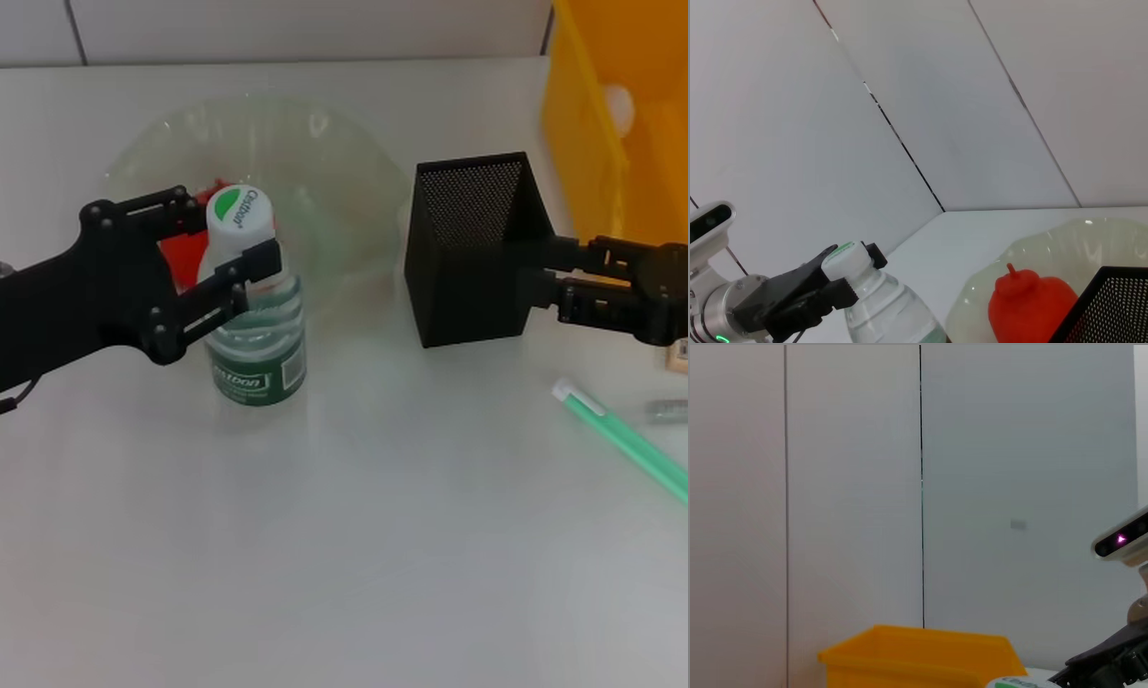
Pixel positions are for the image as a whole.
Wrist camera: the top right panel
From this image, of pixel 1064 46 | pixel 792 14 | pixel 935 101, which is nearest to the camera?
pixel 1064 46

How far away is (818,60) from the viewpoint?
2.929ft

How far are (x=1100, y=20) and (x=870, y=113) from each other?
56.6cm

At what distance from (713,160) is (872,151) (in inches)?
11.97

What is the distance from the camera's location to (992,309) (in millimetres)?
419

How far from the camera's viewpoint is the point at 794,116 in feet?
2.855

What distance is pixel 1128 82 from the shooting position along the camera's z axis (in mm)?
469

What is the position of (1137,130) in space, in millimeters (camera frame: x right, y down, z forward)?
(241, -48, 494)

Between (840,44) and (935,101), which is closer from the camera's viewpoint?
(935,101)

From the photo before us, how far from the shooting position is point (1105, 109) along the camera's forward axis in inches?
20.07

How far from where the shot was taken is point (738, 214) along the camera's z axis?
0.825 metres

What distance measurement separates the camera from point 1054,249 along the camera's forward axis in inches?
18.74

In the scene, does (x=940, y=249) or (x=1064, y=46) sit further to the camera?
(x=940, y=249)

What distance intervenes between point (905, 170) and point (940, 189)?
0.090 m

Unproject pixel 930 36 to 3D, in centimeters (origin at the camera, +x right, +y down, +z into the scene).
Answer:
(1.1, -21.1, 67.5)

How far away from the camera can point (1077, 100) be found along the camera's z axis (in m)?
0.533

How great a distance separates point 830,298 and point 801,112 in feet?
2.045
